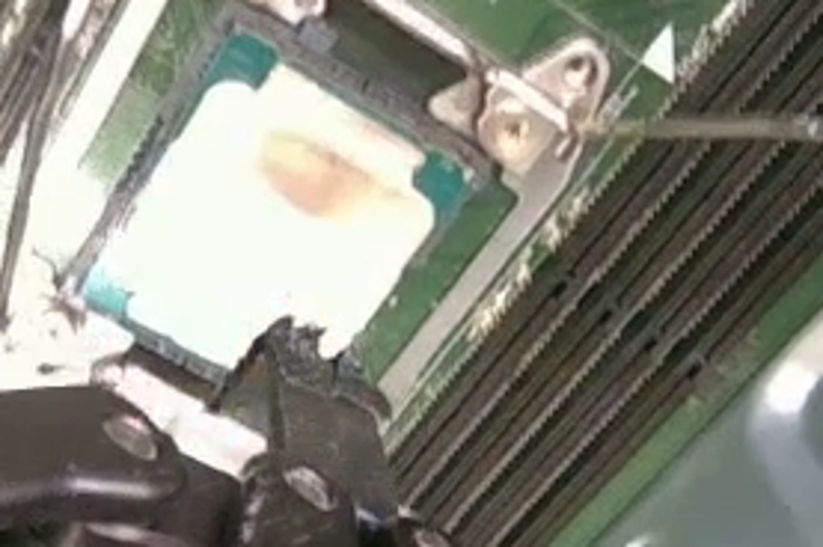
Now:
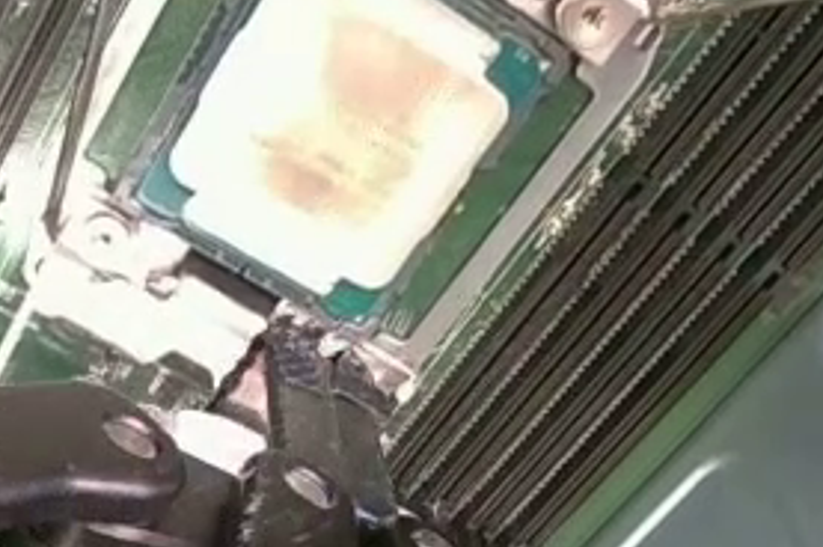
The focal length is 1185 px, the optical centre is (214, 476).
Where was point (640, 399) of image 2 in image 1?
[572, 479]
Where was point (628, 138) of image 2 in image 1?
[553, 237]
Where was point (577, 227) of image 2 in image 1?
[507, 320]
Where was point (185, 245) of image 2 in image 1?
[129, 337]
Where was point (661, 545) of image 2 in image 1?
out of view
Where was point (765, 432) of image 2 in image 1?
[689, 513]
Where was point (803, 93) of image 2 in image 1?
[720, 197]
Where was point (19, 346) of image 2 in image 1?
out of view
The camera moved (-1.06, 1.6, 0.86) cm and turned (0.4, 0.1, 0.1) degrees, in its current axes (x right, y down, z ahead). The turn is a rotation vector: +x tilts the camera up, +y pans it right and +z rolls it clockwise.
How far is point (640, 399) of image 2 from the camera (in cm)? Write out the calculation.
Match in image 1: (572, 479)
Lens distortion: small
Corrected for the turn = (572, 479) rotated by (-0.4, -0.1, -0.1) degrees = (570, 487)
Disparity in y = 487 - 399 = 88 px
Pixels from centre = 487 - 476 = 11 px
Depth = (focal length · move down - pixels from centre · move ahead) / disparity = (1185 · 1.6 - 11 · 0.86) / 88 = (1896 - 9.46) / 88 = 1886.54 / 88 = 21.4 cm
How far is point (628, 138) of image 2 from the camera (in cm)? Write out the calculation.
Match in image 1: (553, 237)
Lens distortion: small
Corrected for the turn = (553, 237) rotated by (-0.4, -0.1, -0.1) degrees = (550, 245)
Disparity in y = 245 - 138 = 107 px
Pixels from centre = 245 - 476 = -231 px
Depth = (focal length · move down - pixels from centre · move ahead) / disparity = (1185 · 1.6 - (-231) · 0.86) / 107 = (1896 - (-198.66)) / 107 = 2094.66 / 107 = 19.6 cm
